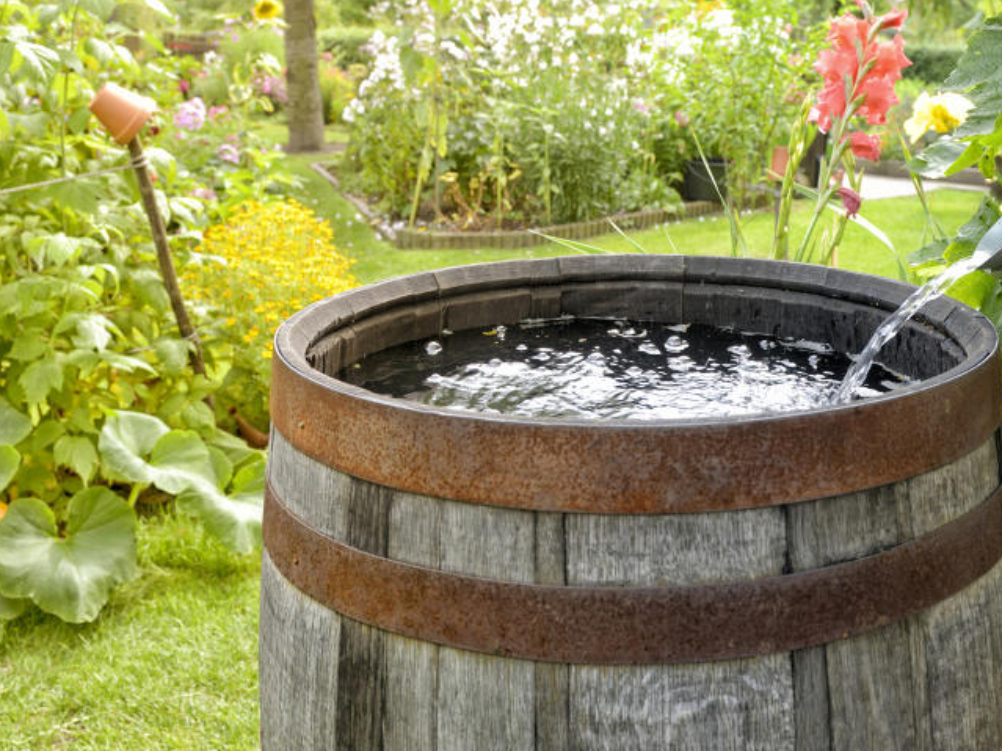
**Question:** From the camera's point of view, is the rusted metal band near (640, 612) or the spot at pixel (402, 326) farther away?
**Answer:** spot at pixel (402, 326)

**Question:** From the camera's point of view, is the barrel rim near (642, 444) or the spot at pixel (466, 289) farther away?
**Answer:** spot at pixel (466, 289)

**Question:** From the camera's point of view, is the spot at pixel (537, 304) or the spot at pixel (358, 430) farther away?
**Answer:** spot at pixel (537, 304)

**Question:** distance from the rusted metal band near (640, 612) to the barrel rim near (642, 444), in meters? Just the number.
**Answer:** 0.13

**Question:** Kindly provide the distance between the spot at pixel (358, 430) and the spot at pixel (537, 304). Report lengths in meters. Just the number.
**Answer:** 0.61

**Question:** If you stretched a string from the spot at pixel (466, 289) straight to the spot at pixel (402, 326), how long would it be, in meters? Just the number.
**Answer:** 0.10

